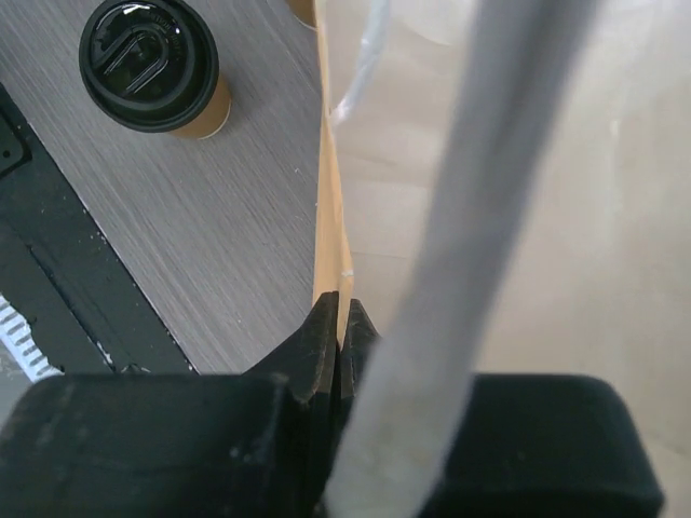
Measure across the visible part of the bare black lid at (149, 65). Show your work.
Real span ≈ 8.3 cm
Edge pixels: (80, 65), (217, 65)
Apparent span = 217 - 80 = 137 px
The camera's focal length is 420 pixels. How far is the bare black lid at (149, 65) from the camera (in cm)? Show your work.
Depth = focal length × real span / apparent span = 420 × 8.3 / 137 = 25.4 cm
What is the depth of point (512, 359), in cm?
35.4
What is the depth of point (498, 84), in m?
0.350
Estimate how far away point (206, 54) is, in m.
0.272
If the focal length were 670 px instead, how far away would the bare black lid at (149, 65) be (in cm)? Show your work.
Depth = focal length × real span / apparent span = 670 × 8.3 / 137 = 40.6 cm
